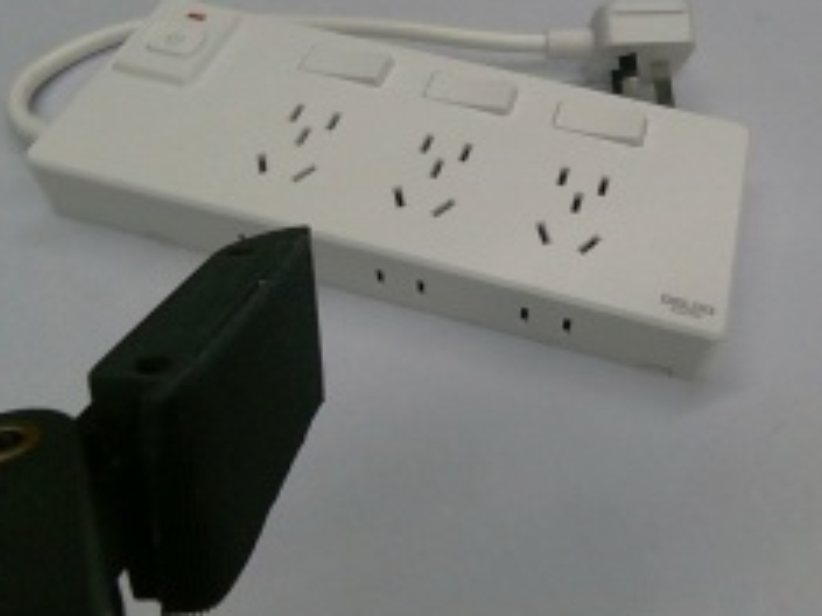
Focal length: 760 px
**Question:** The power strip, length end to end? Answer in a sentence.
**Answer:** The estimate for the length of the power strip is 21.4 cm.

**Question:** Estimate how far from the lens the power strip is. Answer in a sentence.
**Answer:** Seen from the camera, the power strip lies at a depth of 22.8 cm.

